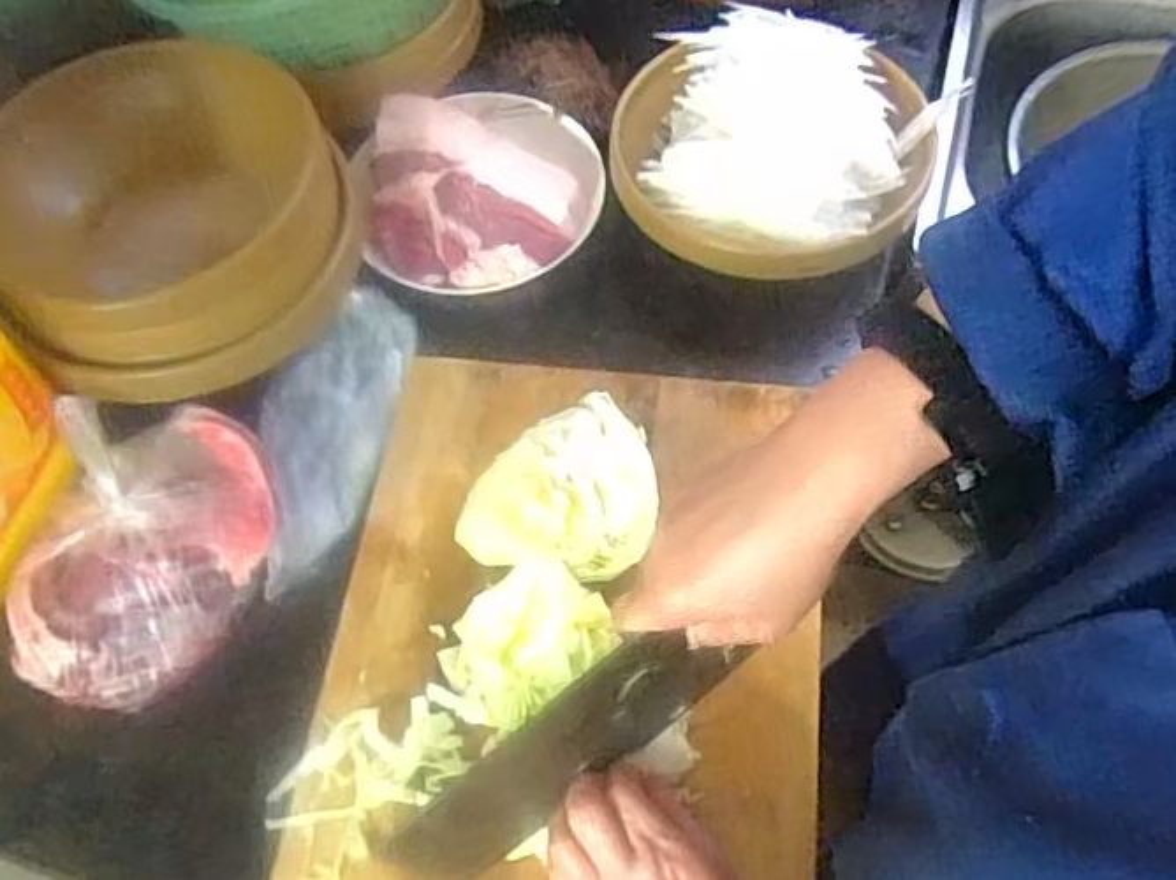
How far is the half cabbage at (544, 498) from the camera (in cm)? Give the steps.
Endpoints: (461, 508), (659, 508)
Physical span: about 11.8 cm
Span in pixels = 659 - 461 = 198 px
Focal length: about 1010 px
Distance from the camera = focal length * physical span / span in pixels = 1010 * 11.8 / 198 = 60.2 cm
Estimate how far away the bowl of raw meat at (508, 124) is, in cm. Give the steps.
Endpoints: (352, 181), (607, 181)
Physical span: about 18.8 cm
Span in pixels = 607 - 352 = 255 px
Distance from the camera = focal length * physical span / span in pixels = 1010 * 18.8 / 255 = 74.5 cm
